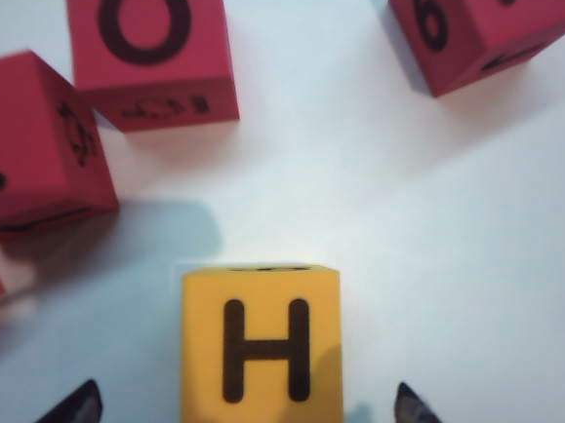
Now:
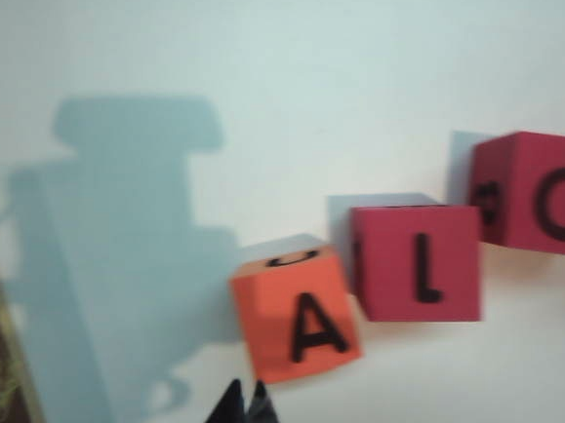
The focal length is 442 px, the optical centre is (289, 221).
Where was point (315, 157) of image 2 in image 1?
out of view
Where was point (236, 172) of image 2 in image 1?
out of view
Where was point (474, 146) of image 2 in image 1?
hidden
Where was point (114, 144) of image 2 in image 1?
out of view
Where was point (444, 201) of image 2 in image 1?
hidden
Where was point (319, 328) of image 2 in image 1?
out of view
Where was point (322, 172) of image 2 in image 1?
out of view
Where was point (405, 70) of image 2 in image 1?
out of view
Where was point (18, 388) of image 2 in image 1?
out of view
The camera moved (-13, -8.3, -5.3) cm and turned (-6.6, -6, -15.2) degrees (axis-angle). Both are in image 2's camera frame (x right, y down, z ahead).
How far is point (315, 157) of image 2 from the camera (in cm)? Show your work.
Same point in image 1: out of view, so can't triangulate
Depth ≈ 24.2 cm
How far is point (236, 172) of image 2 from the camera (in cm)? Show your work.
Same point in image 1: out of view, so can't triangulate
Depth ≈ 24.4 cm
